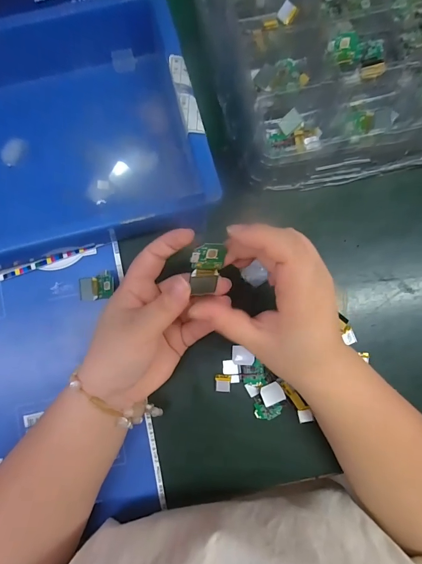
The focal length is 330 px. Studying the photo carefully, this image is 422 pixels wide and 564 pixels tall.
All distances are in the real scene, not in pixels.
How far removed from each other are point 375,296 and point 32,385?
345mm

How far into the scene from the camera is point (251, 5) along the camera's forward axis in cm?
32.6

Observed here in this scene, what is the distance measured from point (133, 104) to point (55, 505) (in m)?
0.36

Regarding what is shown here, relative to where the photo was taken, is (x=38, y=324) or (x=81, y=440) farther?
(x=38, y=324)

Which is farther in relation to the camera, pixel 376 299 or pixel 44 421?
pixel 376 299

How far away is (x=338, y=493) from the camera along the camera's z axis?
0.953 ft

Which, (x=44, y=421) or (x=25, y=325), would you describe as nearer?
(x=44, y=421)

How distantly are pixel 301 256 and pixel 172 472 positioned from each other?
23.9cm

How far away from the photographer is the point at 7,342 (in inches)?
12.21

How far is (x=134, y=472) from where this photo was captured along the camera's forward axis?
0.973 ft

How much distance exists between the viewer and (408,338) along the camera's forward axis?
333 millimetres

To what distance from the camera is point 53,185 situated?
316 millimetres

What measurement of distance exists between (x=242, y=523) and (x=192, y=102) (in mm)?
329

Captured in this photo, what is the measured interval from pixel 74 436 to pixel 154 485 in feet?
0.34

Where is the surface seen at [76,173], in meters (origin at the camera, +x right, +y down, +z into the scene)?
(-0.129, -0.103, 0.321)

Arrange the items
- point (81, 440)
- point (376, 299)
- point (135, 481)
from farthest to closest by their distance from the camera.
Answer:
point (376, 299)
point (135, 481)
point (81, 440)

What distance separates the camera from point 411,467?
0.25 meters

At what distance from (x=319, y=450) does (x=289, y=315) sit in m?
0.18

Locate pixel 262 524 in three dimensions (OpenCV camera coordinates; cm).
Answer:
(3.7, 17.4, 22.9)

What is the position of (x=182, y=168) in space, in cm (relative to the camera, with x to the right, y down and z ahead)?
(-2.8, -10.7, 32.1)

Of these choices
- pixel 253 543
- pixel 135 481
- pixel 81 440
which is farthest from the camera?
pixel 135 481

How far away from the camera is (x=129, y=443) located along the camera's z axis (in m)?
0.30

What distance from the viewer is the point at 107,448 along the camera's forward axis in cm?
25.6
